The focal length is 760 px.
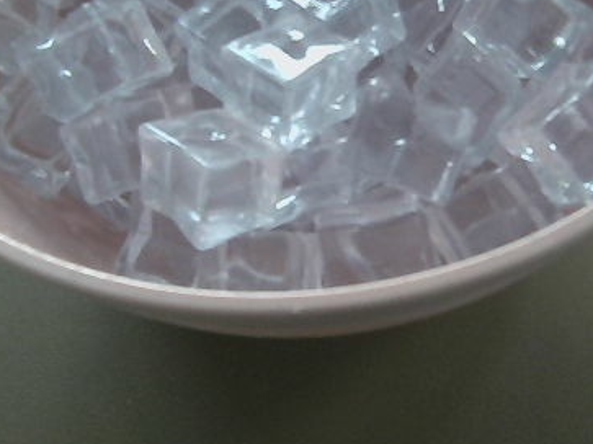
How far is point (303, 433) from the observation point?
214 mm

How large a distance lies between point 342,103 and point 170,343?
9.0 centimetres

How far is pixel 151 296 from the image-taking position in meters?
0.13

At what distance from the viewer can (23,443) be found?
221 mm

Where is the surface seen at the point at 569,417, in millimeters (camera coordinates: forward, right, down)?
(210, 76, 54)

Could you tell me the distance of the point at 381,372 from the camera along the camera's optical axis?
8.62 inches

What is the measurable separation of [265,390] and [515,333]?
0.07 meters

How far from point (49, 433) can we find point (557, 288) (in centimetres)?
15.2

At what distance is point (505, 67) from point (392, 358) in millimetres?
89

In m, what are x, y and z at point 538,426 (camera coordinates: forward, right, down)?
(0.209, 0.067, 0.056)

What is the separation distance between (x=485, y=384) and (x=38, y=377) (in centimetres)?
12.8

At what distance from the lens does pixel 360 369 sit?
220 mm

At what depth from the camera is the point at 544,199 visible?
0.17 metres

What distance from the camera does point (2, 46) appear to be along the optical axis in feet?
0.69

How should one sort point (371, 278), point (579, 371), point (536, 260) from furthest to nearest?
point (579, 371)
point (371, 278)
point (536, 260)

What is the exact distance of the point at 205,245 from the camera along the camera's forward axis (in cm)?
17.0

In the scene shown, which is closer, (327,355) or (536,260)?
(536,260)

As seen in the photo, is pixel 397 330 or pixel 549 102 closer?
pixel 549 102

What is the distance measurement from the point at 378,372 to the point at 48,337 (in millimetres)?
98

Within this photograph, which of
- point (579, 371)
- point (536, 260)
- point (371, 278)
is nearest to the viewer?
point (536, 260)

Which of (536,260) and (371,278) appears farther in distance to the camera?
(371,278)

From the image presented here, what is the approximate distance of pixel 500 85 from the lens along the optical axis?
18.2cm

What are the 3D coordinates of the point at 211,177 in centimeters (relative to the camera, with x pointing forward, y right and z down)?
(17.6, -1.9, -1.0)
